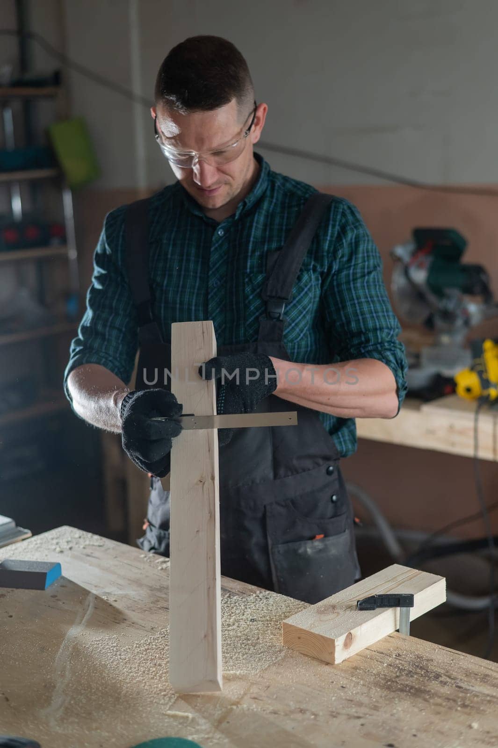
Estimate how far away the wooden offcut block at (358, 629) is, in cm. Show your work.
Opposite edges: (294, 650), (440, 576)
Physical span: about 23.8 cm
Apparent span = sqrt((440 - 294)^2 + (650 - 576)^2) = 164 px
Focal length: about 790 px
Depth = focal length * physical span / apparent span = 790 * 23.8 / 164 = 114.6 cm
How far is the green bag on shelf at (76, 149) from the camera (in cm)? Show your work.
Opposite edges: (62, 119), (86, 185)
Physical span: about 34.4 cm
Apparent span = sqrt((86 - 62)^2 + (185 - 119)^2) = 70 px
Depth = focal length * physical span / apparent span = 790 * 34.4 / 70 = 388.2 cm
